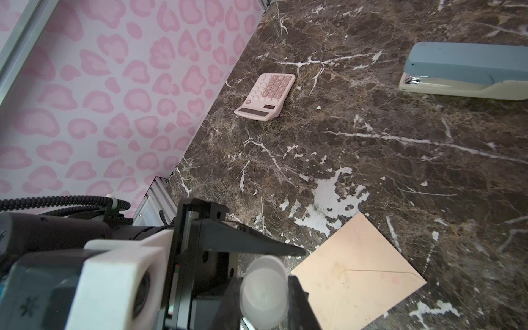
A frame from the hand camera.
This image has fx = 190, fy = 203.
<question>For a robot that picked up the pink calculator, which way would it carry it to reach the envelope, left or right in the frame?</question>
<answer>right</answer>
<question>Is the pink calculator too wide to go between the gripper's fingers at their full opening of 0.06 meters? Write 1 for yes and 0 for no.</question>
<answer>1</answer>
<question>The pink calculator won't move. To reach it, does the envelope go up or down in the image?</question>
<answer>up</answer>
